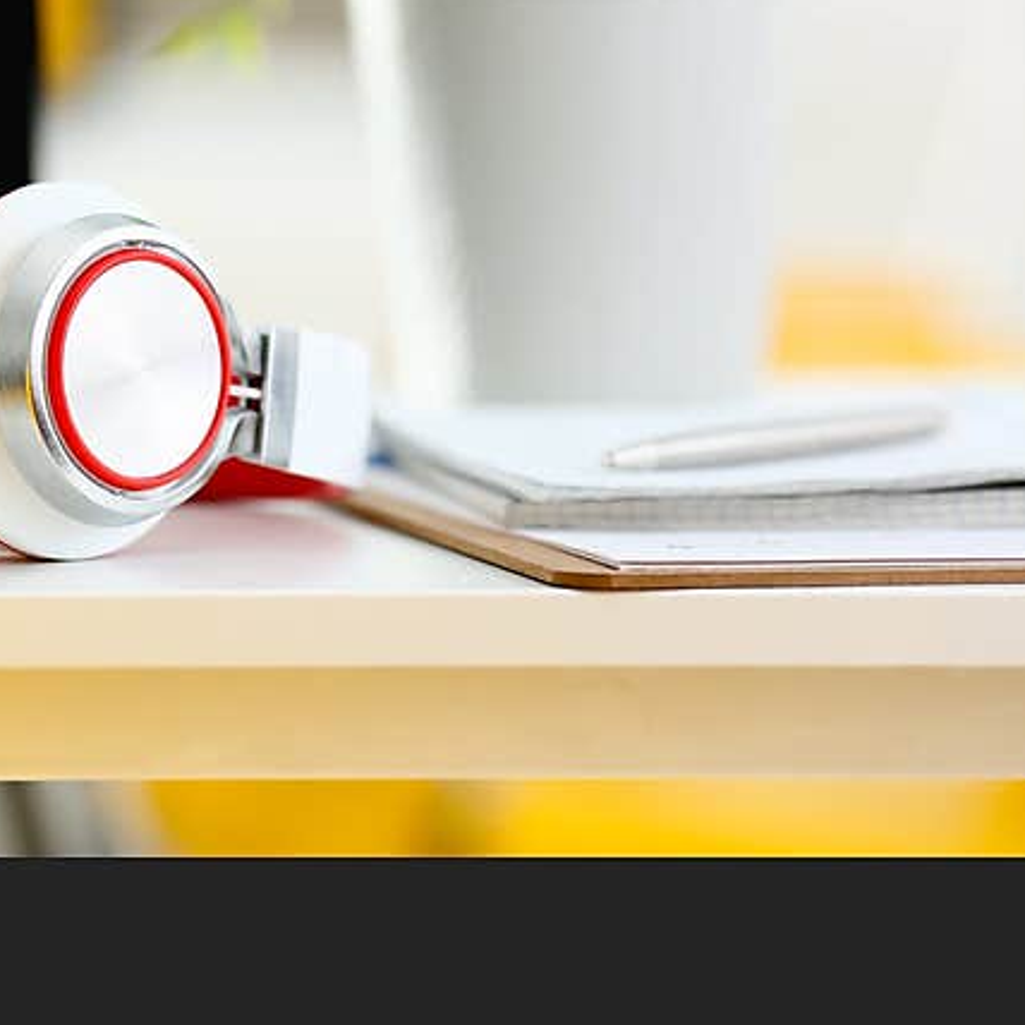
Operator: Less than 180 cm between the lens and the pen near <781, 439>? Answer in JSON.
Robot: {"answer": true}
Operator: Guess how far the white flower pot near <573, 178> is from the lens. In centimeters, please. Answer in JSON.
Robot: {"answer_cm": 94.1}
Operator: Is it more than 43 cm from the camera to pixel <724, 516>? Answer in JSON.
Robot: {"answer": true}
